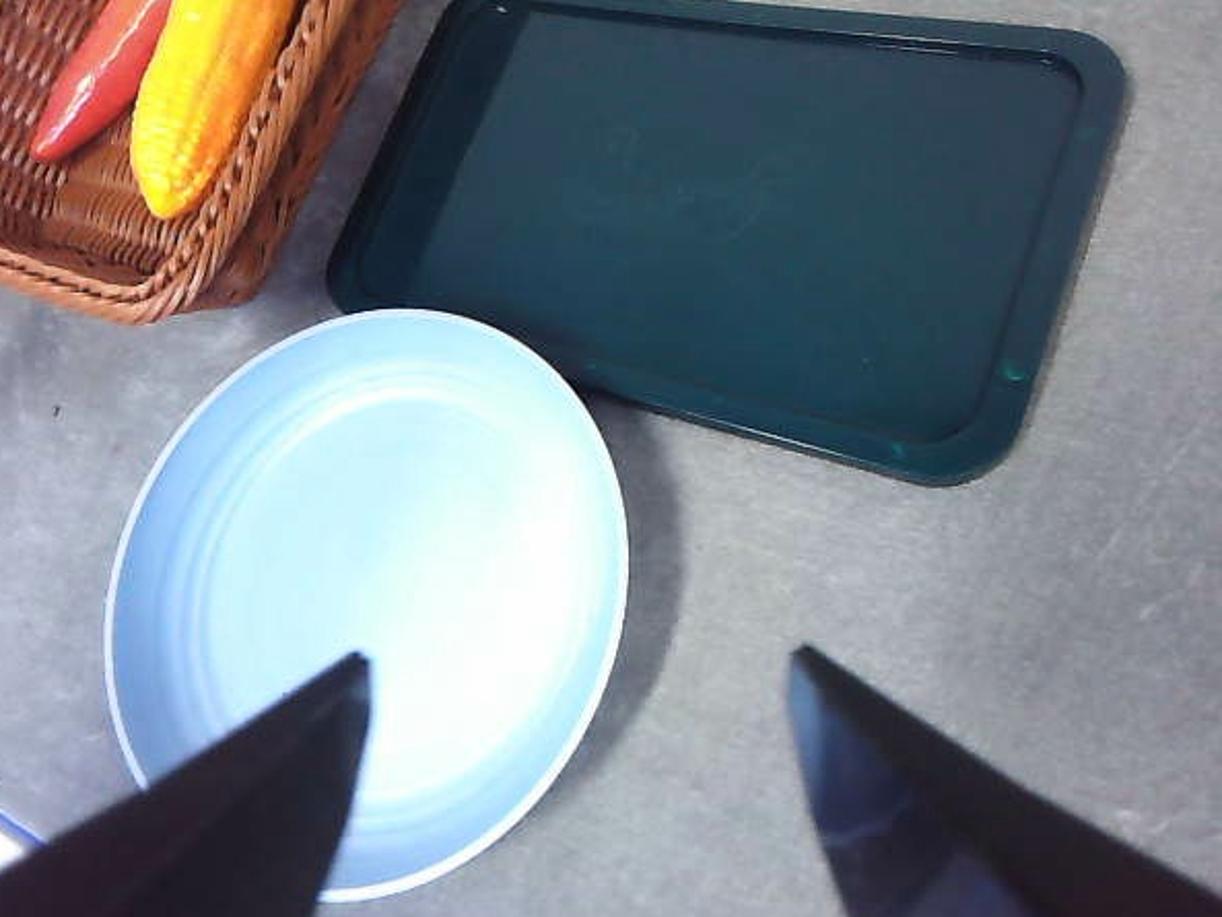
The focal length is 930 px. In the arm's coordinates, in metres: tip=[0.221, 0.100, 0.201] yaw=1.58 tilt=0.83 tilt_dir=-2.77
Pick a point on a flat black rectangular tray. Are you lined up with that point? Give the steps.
Flat black rectangular tray: pixel (728, 223)
Where the gripper would land if lowered straight down: (791, 771)
Error right in the image ≈ -0.005 m
Error up in the image ≈ 0.185 m
Image right, in the arm's axes = (cos(yaw), sin(yaw)) = (cos(1.58), sin(1.58)) = (-0.009, 1.000)
Image up, in the arm's axes = (-sin(yaw), cos(yaw)) = (-1.000, -0.009)
Move = error right · image right + error up · image up = -0.005 · (-0.009, 1.000) + 0.185 · (-1.000, -0.009) = (-0.185, -0.007) m
Target = tip + move = (0.221, 0.100) + (-0.185, -0.007) = (0.036, 0.093) m
Distance to move = √((-0.185)² + (-0.007)²) = 0.185 m
Lined up (within 0.02 m)? 0.185 ≥ 0.02, so no
